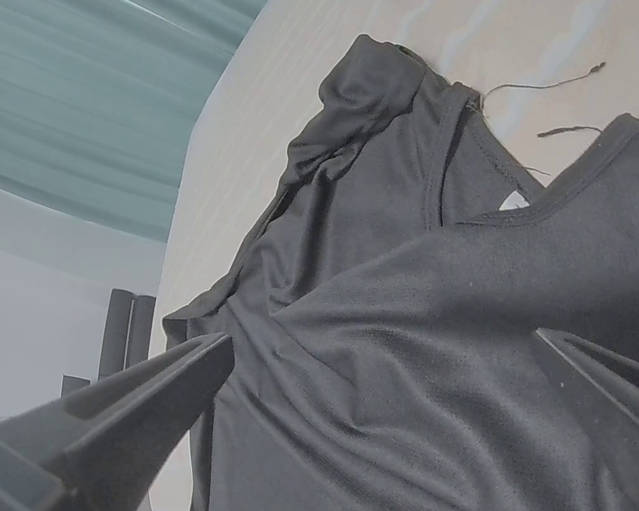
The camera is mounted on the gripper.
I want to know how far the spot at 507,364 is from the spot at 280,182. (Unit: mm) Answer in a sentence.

A straight line from the spot at 507,364 to the spot at 280,182 would be 273 mm long.

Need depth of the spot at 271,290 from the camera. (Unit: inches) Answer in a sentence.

Seen from the camera, the spot at 271,290 lies at a depth of 11.8 in.

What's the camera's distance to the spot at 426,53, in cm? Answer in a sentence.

The range from the camera to the spot at 426,53 is 20.6 cm.

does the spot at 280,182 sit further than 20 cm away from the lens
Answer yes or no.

Yes.

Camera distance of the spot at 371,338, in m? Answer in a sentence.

Measured from the camera, the spot at 371,338 is 0.199 m away.

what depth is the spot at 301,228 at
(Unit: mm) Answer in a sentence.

The camera sees the spot at 301,228 at a depth of 281 mm.

